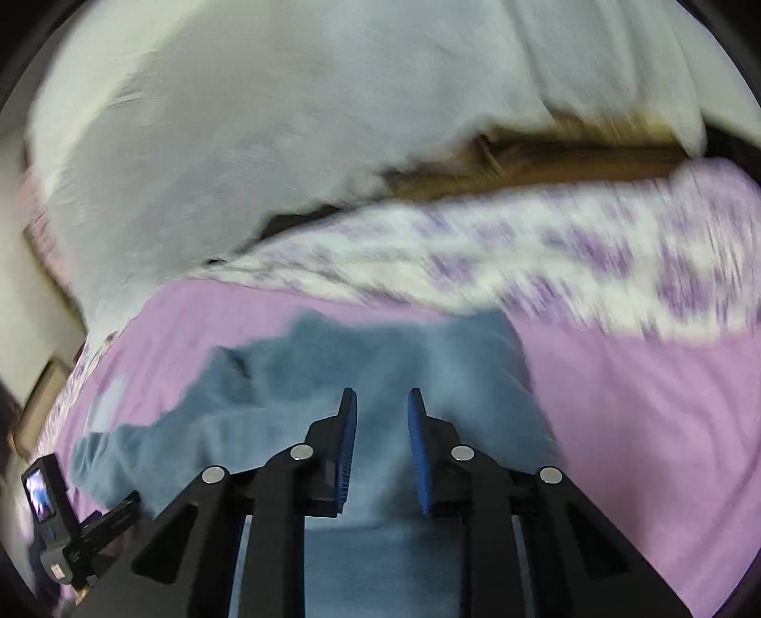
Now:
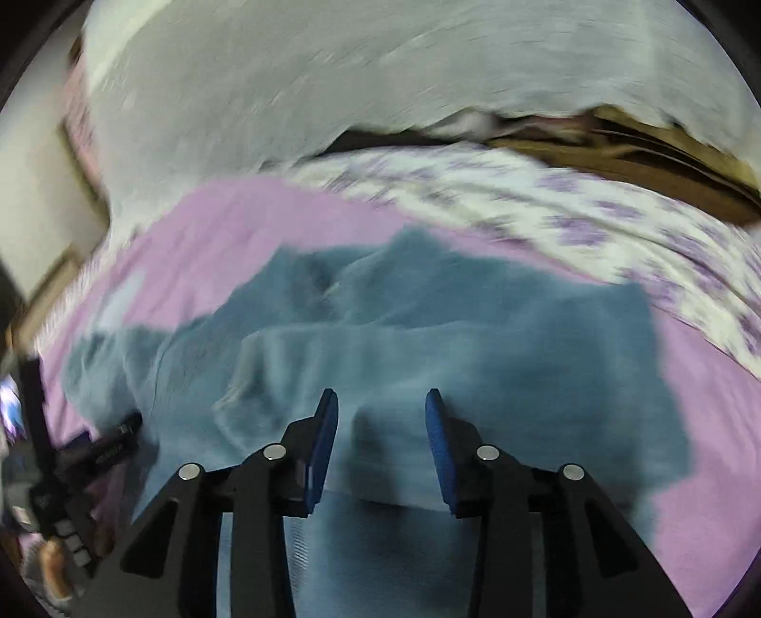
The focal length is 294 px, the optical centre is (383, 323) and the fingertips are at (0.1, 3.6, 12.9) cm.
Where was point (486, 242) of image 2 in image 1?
[367, 308]
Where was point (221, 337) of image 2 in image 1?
[181, 427]
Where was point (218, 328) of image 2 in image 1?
[179, 420]
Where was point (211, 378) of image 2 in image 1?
[180, 459]
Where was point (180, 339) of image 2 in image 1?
[155, 432]
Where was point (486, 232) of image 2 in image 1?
[368, 297]
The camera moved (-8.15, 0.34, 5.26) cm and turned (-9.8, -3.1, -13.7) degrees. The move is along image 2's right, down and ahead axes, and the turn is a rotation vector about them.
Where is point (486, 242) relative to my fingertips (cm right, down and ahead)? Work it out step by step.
In image 1: (367, 308)
Lens distortion: too large to triangulate
Depth by eye ≈ 24.9 cm
Right of the camera ≈ 9.3 cm
Down from the camera ≈ -7.4 cm
From the fingertips = (right, down, depth) - fingertips = (9.3, -7.4, 24.9) - (0.1, 3.6, 12.9) = (9.2, -11.0, 12.0) cm
Is that point where the fingertips would close? no
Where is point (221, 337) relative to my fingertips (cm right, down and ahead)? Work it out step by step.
In image 1: (181, 427)
Lens distortion: too large to triangulate
Depth by eye ≈ 20.3 cm
Right of the camera ≈ -12.6 cm
Down from the camera ≈ 1.0 cm
From the fingertips = (right, down, depth) - fingertips = (-12.6, 1.0, 20.3) - (0.1, 3.6, 12.9) = (-12.7, -2.6, 7.4) cm
Is that point where the fingertips would close? no
